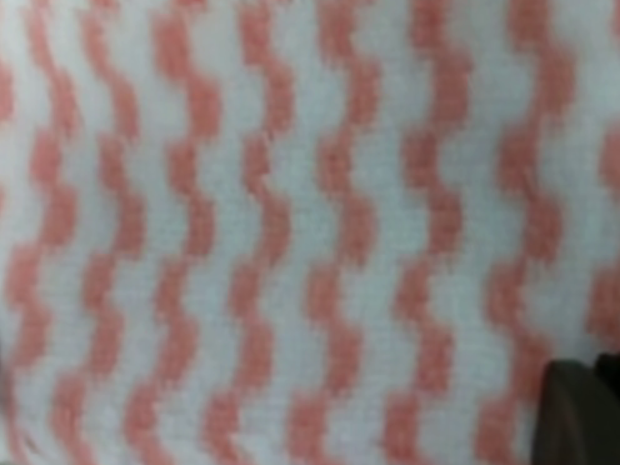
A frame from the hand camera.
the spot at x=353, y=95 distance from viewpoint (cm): 12.6
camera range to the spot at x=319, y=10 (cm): 12.8
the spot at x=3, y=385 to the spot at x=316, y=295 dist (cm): 6.4
